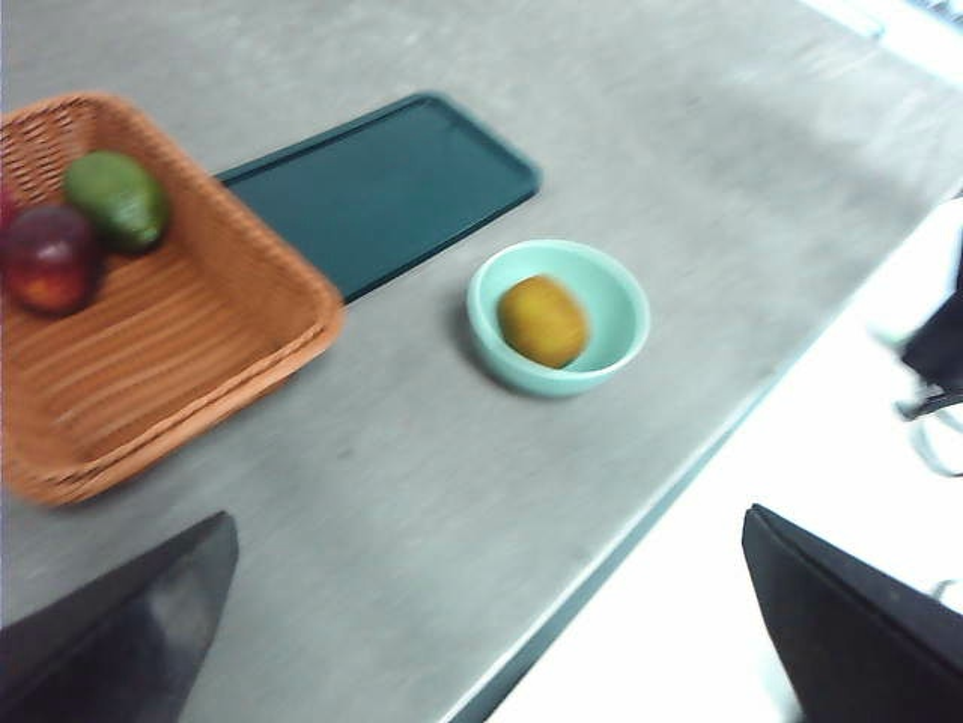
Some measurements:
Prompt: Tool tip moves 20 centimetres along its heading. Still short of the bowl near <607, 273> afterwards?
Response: yes

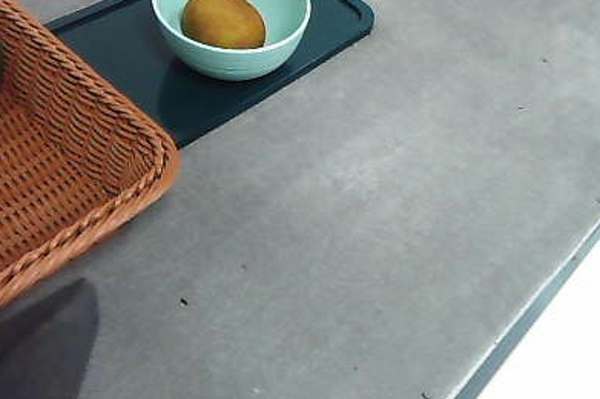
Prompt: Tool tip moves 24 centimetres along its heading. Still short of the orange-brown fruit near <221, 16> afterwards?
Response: yes

